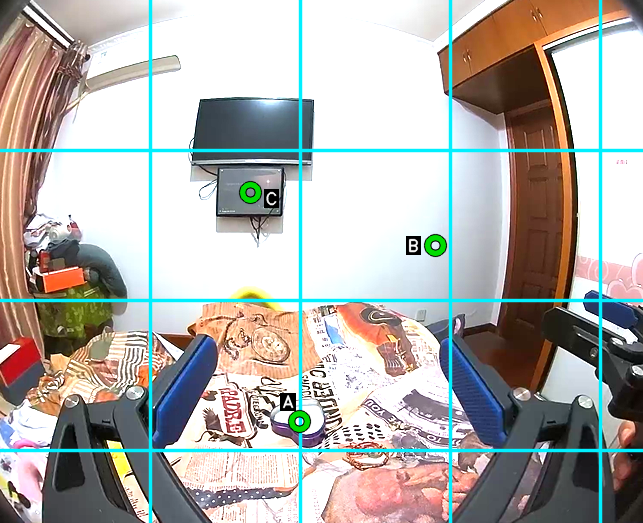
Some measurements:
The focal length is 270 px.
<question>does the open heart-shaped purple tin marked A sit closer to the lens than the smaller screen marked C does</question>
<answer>yep</answer>
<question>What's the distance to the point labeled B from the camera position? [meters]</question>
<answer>1.83 m</answer>
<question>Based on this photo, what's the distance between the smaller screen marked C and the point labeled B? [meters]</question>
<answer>1.34 m</answer>
